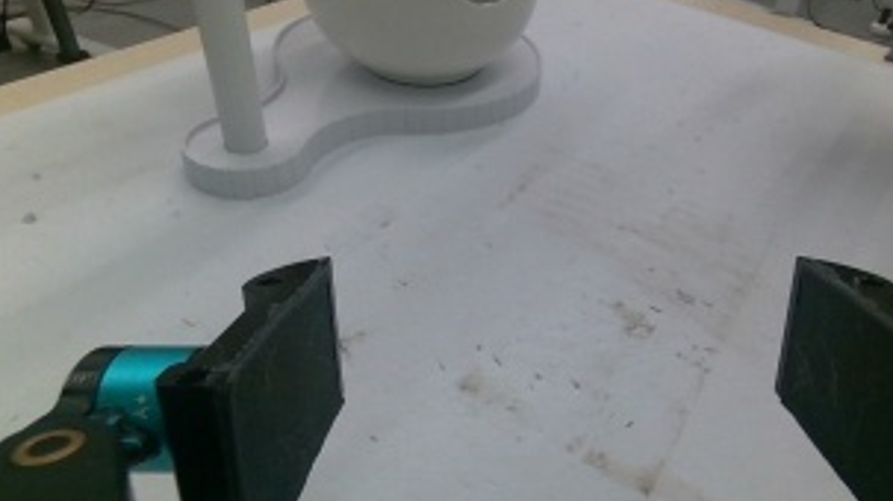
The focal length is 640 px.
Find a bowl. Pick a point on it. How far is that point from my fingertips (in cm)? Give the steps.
Where the fingertips would meet: at (558, 334), depth ≈ 11.4 cm
Bowl: at (417, 16), depth ≈ 31.9 cm
Ahead = object depth − fingertip depth = 31.9 − 11.4 = 20.5 cm
Right of the fingertips ≈ -5.3 cm
Down from the fingertips ≈ -14.5 cm
Straight-line distance = √(ahead² + right² + down²) = √(20.5² + (-5.3)² + (-14.5)²) = 25.7 cm
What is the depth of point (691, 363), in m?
0.249
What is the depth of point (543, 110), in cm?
39.5
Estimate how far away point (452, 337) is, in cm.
24.7
